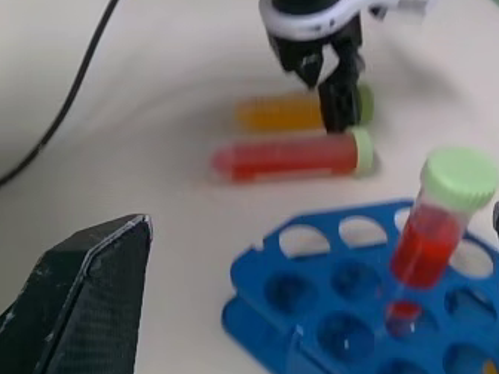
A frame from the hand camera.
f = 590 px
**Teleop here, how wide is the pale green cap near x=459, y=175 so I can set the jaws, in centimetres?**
3.1 cm

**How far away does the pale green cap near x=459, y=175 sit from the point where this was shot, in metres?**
0.254 m

